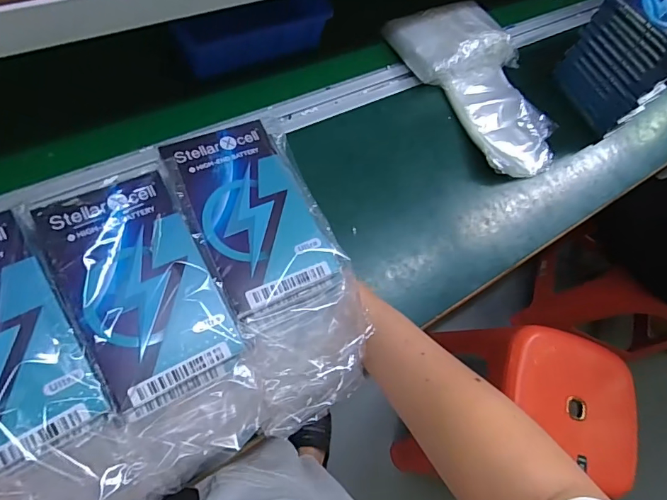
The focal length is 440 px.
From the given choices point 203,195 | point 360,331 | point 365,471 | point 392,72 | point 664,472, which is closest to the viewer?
point 203,195

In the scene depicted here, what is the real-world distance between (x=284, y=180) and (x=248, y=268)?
0.073 meters

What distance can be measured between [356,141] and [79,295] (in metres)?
0.412

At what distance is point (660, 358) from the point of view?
1576mm

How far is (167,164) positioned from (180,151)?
0.014 meters

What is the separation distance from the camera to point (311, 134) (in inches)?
23.08

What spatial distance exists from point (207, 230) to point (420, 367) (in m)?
0.184

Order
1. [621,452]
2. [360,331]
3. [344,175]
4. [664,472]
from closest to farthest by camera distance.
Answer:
[360,331]
[344,175]
[621,452]
[664,472]

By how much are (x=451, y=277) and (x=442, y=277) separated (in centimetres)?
1.4

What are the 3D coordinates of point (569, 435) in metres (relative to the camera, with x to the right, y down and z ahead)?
(0.460, 0.360, 0.842)

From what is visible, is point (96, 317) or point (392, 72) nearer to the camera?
point (96, 317)

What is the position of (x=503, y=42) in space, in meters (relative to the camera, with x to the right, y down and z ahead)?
(0.256, -0.313, 0.656)

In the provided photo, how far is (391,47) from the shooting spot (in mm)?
660

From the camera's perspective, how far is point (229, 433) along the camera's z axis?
30.9cm

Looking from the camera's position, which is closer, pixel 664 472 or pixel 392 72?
pixel 392 72

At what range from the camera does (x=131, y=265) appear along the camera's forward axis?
0.278m

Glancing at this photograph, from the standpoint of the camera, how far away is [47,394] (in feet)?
0.815

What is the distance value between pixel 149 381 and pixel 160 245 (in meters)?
0.083

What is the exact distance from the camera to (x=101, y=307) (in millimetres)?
267

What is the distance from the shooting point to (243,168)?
1.054 ft

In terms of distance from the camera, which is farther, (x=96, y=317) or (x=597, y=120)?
(x=597, y=120)

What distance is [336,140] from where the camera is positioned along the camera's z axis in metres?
0.591

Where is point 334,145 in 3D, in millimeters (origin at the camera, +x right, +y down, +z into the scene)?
(2, -139, 588)
